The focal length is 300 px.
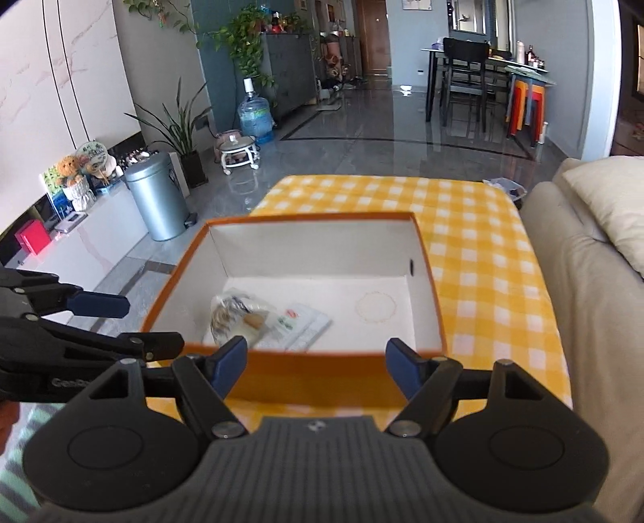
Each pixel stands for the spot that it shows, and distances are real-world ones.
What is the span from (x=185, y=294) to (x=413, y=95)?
417.7 centimetres

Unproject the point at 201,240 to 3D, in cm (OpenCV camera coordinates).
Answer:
(-16.4, -4.3, 39.9)

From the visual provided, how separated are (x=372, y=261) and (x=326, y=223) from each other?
8.8 cm

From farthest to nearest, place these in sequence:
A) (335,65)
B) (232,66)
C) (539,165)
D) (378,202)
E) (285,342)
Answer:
(335,65) → (232,66) → (539,165) → (378,202) → (285,342)

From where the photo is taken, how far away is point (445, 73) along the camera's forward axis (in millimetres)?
2335

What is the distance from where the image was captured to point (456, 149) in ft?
6.358

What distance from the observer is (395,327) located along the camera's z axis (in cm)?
37.9

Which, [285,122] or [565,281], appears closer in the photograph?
[565,281]

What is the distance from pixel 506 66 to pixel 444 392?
2.987m

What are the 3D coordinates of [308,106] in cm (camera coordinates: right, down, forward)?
(-12.0, -200.9, 329.2)

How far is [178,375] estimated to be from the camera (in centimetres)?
7.8

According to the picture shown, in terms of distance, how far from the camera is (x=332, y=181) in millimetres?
706

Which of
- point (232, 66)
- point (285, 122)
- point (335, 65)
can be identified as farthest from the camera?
point (335, 65)

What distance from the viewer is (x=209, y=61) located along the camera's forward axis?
1857mm

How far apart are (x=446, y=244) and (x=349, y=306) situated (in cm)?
21.8

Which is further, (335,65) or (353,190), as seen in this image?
(335,65)

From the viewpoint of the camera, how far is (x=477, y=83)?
2270 mm

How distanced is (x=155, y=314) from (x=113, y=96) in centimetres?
172.4

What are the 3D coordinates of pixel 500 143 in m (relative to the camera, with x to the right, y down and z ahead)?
(1.517, -1.072, 2.024)

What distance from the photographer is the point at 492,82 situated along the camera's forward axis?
7.519 ft

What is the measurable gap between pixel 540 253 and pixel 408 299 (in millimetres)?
507

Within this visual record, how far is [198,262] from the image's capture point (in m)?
0.392
